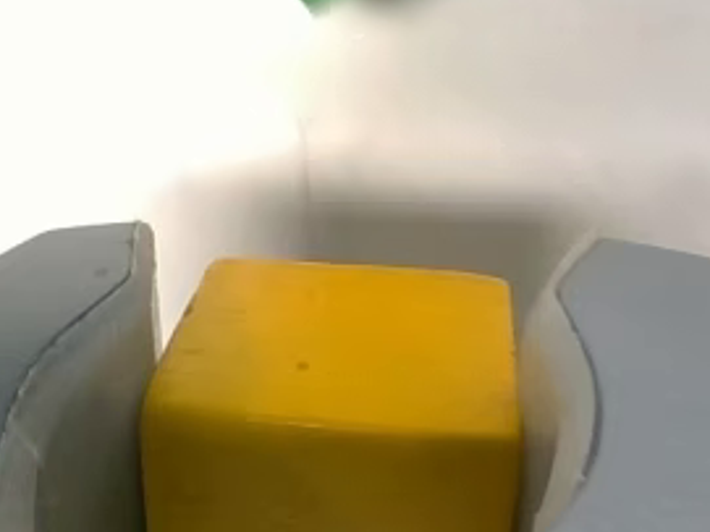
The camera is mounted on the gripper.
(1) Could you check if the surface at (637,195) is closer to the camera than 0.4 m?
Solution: yes
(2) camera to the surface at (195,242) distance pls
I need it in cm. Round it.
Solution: ~22 cm
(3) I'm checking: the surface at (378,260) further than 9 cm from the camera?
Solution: yes
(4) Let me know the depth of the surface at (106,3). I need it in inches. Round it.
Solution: ~8 in
